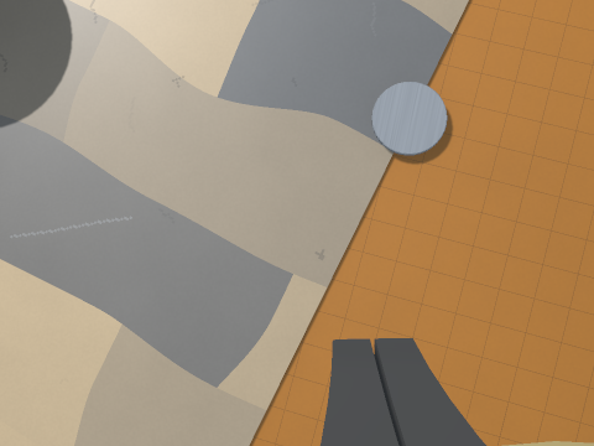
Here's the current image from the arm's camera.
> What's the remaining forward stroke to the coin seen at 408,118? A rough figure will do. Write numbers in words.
three inches
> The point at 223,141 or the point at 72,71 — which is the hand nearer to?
the point at 223,141
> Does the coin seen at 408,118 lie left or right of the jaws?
right
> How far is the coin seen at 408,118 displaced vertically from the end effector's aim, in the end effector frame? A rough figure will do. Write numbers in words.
up one inch
